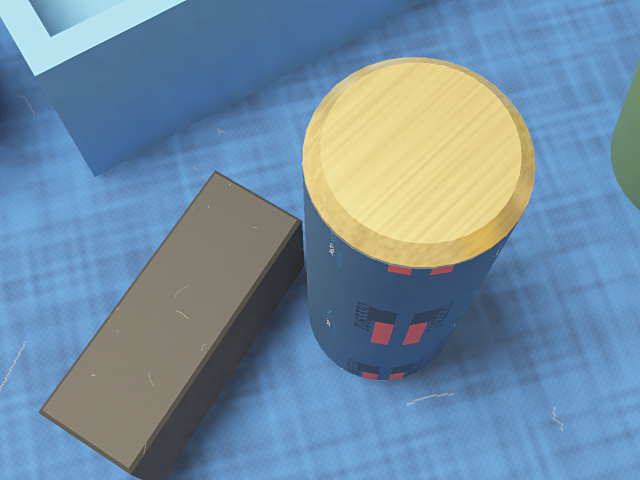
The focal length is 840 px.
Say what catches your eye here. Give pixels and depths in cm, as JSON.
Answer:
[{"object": "block", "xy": [180, 329], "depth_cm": 26.2}]

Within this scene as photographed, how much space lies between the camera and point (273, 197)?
33.0 centimetres

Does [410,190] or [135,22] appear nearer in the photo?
[410,190]

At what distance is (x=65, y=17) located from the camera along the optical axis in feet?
1.168

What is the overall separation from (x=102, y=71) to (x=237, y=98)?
75 millimetres

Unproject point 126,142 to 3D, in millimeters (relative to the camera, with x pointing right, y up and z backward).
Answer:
(-74, 38, -325)

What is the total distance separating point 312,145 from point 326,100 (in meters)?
0.013

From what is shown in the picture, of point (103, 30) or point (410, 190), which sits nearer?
point (410, 190)

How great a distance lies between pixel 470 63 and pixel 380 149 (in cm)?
17.9

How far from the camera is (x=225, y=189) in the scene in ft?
0.914

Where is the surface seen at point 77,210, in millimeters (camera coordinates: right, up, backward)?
(-94, 11, -328)

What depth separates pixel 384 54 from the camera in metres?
0.353

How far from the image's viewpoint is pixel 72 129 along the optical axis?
29.8cm

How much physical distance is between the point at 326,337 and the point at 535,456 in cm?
8.7

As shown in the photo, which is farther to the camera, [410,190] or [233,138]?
[233,138]

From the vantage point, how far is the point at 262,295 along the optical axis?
281 mm

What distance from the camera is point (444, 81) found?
0.195m

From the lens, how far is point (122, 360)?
0.259 meters
